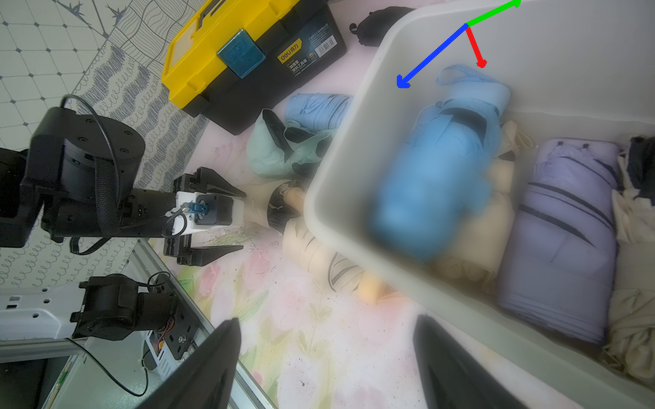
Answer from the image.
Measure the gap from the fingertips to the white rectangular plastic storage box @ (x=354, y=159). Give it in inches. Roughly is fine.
6

